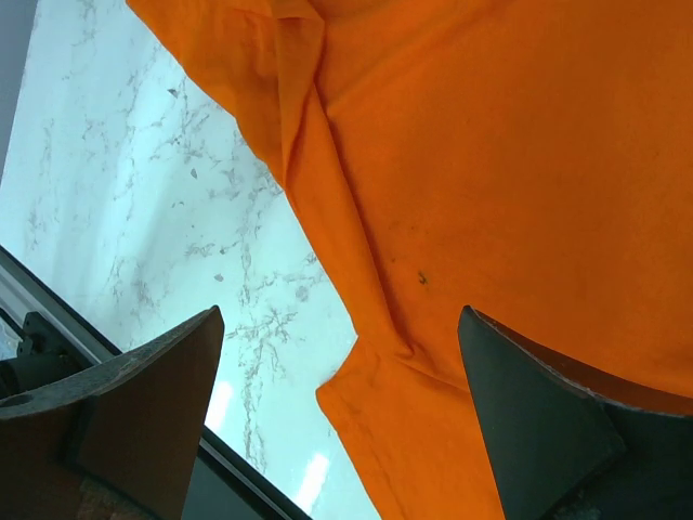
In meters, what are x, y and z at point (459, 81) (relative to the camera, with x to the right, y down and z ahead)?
(0.078, -0.122, 0.286)

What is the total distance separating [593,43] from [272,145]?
0.231 metres

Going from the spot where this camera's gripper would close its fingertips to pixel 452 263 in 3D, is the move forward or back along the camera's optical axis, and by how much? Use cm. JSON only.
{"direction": "forward", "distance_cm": 14.2}

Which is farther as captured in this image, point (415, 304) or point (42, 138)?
point (42, 138)

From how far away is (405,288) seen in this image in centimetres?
30.6

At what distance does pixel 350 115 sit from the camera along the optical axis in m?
0.323

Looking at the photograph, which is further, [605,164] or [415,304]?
[415,304]

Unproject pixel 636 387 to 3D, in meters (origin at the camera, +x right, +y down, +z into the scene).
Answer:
(0.057, 0.025, 0.082)

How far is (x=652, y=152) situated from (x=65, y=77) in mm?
596

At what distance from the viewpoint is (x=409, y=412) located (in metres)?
0.307

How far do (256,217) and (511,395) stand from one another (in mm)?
301

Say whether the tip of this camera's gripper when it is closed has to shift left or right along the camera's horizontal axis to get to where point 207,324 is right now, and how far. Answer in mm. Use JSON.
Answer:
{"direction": "left", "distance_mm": 42}

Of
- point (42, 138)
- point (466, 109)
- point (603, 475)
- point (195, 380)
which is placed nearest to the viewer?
point (603, 475)

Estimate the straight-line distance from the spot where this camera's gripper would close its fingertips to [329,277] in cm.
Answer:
18.5

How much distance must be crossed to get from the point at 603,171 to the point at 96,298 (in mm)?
506

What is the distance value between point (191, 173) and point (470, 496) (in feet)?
1.183

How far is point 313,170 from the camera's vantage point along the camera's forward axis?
332 mm

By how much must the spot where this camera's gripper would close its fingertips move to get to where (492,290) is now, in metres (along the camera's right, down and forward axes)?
(0.100, -0.001, 0.131)

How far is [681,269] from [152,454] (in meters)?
0.272

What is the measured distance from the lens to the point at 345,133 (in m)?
0.325

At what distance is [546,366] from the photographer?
92 mm

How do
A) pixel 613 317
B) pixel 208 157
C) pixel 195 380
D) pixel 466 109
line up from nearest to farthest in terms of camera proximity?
pixel 195 380, pixel 613 317, pixel 466 109, pixel 208 157

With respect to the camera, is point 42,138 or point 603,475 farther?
point 42,138

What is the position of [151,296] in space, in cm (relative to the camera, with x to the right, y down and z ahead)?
(-20.1, 3.7, 43.8)

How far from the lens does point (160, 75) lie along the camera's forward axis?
16.73 inches

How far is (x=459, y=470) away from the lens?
29.1 centimetres

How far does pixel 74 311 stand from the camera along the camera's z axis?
508 mm
